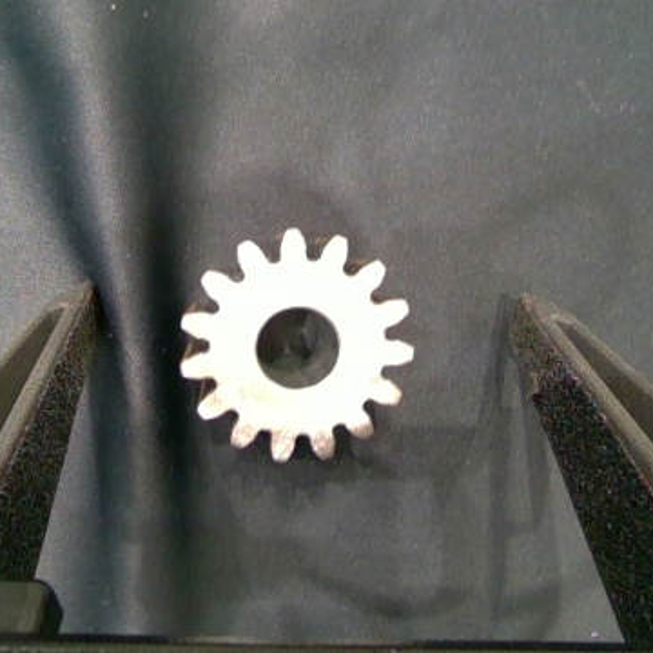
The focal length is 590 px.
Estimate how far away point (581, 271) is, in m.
0.132
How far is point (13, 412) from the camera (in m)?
0.087
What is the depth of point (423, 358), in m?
0.133
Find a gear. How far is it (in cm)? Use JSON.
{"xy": [300, 287], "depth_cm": 10.3}
